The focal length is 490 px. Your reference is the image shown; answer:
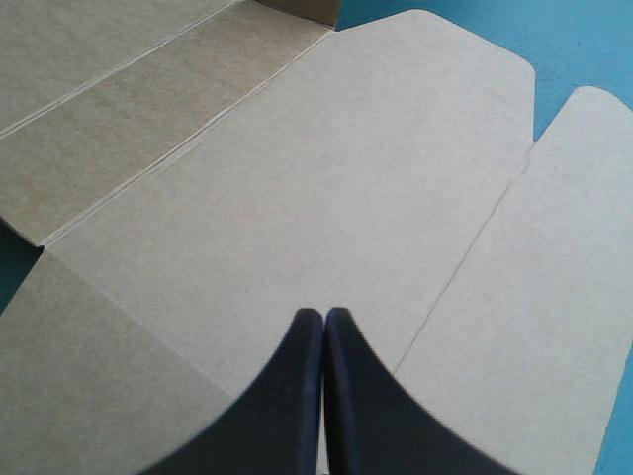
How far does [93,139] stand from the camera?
1.055 feet

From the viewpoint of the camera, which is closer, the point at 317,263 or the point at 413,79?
the point at 317,263

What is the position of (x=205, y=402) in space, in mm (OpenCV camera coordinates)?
(-51, 88, 230)

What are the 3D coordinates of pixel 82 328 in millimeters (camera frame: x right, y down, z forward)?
(-116, 56, 245)

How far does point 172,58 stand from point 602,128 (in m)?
0.34

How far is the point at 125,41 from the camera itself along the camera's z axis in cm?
38.9

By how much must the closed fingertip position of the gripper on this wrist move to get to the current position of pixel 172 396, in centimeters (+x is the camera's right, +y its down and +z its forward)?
(-6.8, 5.3, 10.7)

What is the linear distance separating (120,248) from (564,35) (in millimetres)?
432

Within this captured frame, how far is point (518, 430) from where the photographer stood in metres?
0.24

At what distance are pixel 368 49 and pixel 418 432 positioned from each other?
15.23 inches

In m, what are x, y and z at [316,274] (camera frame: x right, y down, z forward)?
(0.000, 0.034, 0.277)

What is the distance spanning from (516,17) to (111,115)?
1.246 ft

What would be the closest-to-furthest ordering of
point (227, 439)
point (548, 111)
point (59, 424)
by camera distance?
point (227, 439) < point (59, 424) < point (548, 111)

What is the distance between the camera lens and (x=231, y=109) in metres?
0.35

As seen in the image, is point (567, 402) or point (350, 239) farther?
point (350, 239)

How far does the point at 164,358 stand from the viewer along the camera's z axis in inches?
9.44

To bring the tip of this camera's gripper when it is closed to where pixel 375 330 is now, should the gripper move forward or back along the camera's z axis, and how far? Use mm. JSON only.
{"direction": "forward", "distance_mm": 138}

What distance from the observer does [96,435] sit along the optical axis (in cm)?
21.6

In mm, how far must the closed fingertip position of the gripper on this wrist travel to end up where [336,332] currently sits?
21

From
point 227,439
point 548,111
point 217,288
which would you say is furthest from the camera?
point 548,111

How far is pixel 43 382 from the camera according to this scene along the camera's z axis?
0.746 feet

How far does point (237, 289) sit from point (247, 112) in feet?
0.47

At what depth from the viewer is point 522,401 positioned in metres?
0.25

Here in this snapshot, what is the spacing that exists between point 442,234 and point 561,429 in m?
0.12

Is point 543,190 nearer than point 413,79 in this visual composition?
Yes

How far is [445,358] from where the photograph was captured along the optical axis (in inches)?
10.05

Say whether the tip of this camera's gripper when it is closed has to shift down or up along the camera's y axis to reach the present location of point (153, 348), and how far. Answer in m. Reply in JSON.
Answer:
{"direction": "down", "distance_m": 0.034}
